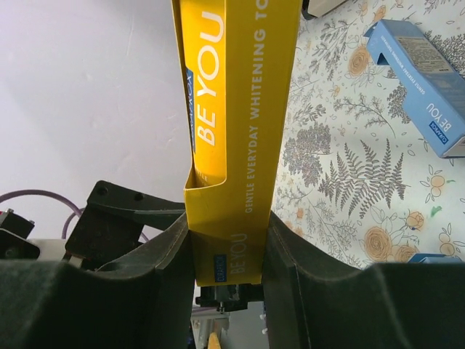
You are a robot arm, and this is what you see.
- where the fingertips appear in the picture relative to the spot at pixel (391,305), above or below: above
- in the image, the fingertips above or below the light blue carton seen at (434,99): below
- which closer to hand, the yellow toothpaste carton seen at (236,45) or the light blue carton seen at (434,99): the yellow toothpaste carton
